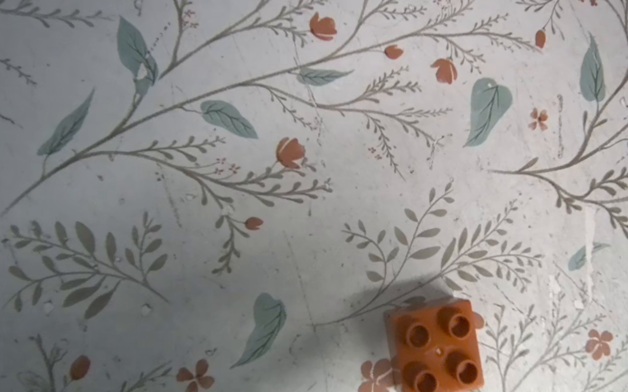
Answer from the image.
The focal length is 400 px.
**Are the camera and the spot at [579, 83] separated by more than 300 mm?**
no

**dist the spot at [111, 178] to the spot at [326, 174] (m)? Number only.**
0.079

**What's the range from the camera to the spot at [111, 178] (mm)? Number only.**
169

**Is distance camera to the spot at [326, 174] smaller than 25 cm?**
yes

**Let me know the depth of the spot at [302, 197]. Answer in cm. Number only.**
16.7

